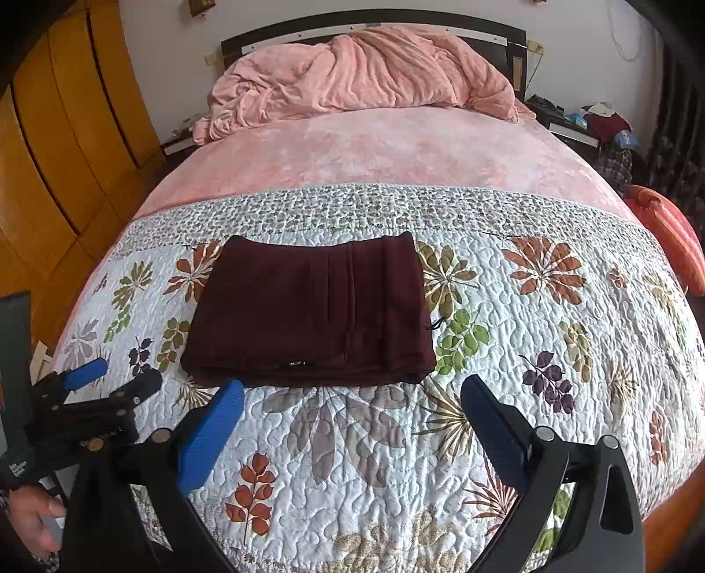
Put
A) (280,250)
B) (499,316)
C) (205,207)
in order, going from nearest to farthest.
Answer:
(499,316)
(280,250)
(205,207)

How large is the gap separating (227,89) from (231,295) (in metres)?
1.168

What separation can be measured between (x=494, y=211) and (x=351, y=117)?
0.730 metres

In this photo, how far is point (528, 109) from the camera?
0.930 meters

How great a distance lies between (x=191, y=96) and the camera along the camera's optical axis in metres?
1.345

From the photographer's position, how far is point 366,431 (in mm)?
267

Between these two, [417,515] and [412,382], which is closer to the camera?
[417,515]

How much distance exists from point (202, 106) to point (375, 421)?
2302 mm

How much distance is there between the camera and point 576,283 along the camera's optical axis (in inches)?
13.04

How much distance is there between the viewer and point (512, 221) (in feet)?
1.420

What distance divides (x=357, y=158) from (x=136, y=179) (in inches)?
74.42

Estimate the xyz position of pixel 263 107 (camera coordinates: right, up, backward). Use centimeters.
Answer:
(-38.0, 82.6, -89.3)

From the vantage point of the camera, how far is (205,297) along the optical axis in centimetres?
33.0

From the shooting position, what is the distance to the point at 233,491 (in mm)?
231

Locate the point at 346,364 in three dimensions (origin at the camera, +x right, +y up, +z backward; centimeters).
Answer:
(-0.6, -6.1, -25.6)

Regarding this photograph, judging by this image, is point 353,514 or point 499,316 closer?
point 353,514

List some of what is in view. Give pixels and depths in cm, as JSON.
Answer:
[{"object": "pants", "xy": [308, 314], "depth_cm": 29.6}, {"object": "quilt", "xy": [506, 396], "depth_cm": 26.5}]

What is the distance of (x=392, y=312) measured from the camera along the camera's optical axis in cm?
27.3
